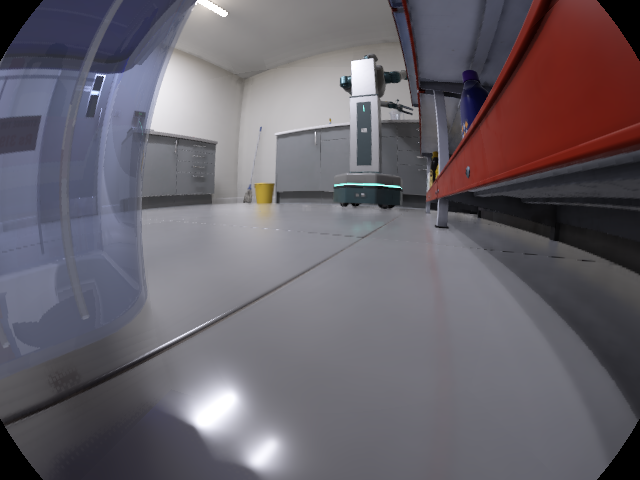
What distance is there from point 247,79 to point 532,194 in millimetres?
4644

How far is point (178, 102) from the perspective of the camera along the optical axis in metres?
2.313

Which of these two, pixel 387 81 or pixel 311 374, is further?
pixel 387 81

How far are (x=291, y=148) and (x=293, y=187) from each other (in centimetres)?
48.7

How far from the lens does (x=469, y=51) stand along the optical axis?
261 mm

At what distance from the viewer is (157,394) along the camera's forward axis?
0.044 metres

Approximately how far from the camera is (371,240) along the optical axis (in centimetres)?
31.0

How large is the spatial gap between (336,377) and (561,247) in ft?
1.820

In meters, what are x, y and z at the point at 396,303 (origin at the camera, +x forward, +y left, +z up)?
(0.117, -0.044, -0.036)

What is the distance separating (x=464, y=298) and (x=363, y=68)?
6.604 ft

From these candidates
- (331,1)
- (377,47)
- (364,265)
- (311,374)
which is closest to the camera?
(311,374)

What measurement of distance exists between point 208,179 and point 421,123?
2.639 metres

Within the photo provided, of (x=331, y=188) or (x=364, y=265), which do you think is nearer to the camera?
(x=364, y=265)

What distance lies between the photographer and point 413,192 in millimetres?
2005

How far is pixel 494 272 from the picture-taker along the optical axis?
15.9cm

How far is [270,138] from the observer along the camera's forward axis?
3286mm

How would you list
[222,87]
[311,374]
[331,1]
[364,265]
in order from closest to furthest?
1. [311,374]
2. [364,265]
3. [331,1]
4. [222,87]

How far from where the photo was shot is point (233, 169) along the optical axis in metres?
3.596

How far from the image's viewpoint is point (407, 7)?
18.1 cm

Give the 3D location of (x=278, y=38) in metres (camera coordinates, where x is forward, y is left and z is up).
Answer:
(2.206, 0.599, 2.906)

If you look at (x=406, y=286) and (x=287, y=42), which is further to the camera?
(x=287, y=42)

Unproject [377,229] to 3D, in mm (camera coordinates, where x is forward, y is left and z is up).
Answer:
(447, -119, 22)

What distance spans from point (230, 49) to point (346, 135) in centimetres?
246.3
